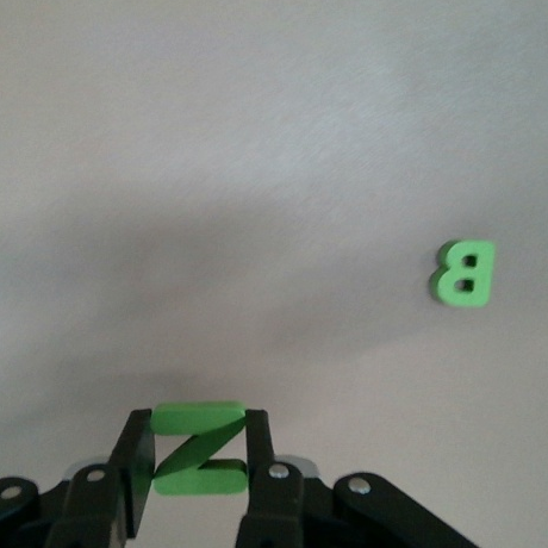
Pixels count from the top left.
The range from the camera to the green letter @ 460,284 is 0.22 meters.
